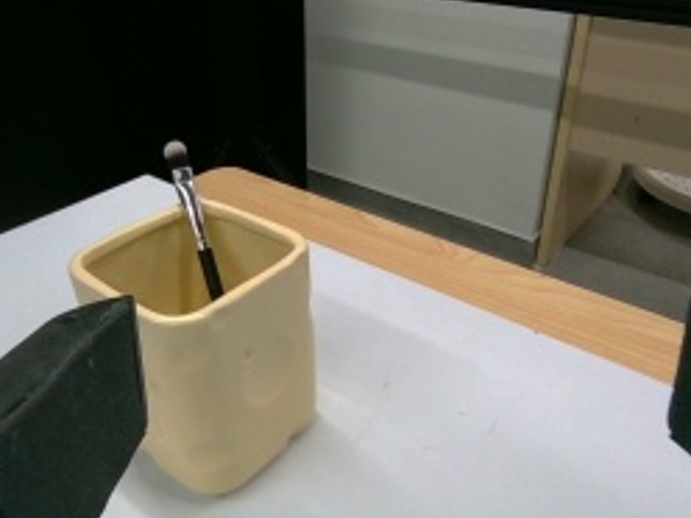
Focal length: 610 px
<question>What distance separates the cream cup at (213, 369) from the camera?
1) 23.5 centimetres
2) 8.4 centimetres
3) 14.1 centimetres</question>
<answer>1</answer>
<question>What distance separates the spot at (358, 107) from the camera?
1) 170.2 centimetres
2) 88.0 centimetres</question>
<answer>1</answer>
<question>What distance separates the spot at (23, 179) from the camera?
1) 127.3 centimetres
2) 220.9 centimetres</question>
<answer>1</answer>
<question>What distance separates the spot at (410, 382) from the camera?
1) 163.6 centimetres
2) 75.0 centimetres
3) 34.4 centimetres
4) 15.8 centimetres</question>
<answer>3</answer>
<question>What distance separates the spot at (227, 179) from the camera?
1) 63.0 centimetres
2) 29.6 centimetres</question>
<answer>1</answer>
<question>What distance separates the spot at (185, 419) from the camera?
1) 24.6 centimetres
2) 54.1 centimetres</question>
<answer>1</answer>
